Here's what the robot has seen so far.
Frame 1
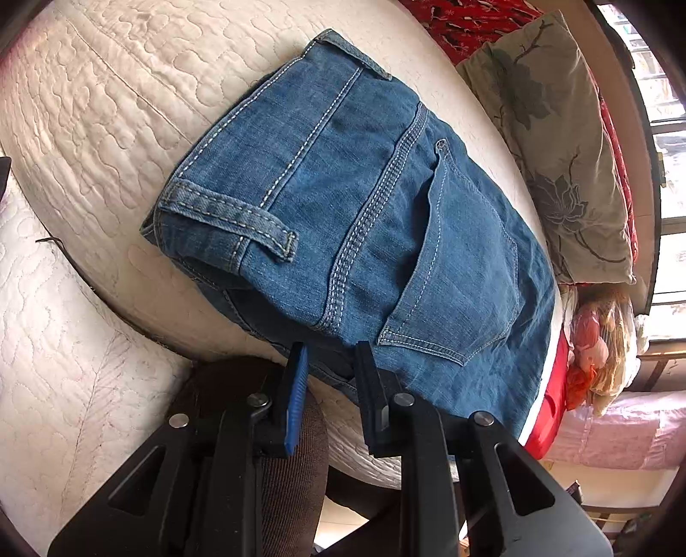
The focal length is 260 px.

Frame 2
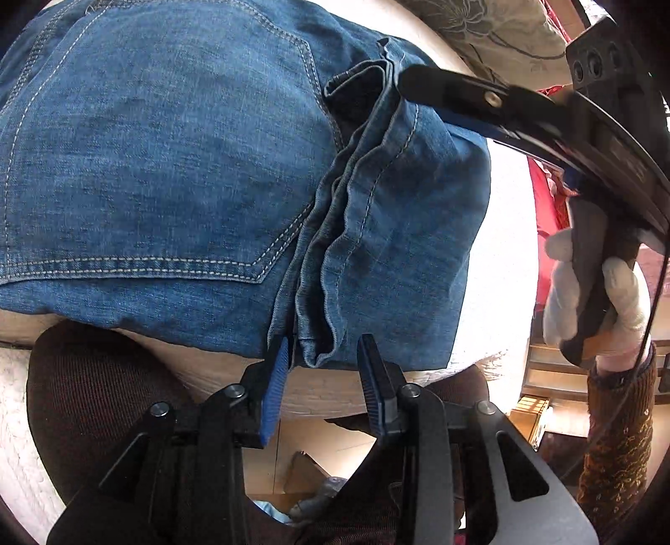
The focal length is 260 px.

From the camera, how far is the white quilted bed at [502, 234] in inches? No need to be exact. 11 in
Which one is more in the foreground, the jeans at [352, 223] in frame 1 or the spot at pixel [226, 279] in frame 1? The spot at pixel [226, 279] in frame 1
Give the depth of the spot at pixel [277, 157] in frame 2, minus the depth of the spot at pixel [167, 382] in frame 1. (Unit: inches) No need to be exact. -2 in
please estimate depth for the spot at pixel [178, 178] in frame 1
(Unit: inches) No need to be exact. 4 in
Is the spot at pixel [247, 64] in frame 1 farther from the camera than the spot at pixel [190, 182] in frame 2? Yes
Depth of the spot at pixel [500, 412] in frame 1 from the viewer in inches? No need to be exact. 11 in
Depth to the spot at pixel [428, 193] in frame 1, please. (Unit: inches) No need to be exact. 6 in
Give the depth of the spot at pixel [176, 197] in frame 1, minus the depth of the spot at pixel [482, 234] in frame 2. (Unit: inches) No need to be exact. -6 in
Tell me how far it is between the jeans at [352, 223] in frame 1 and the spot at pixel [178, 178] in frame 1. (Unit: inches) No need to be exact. 3 in
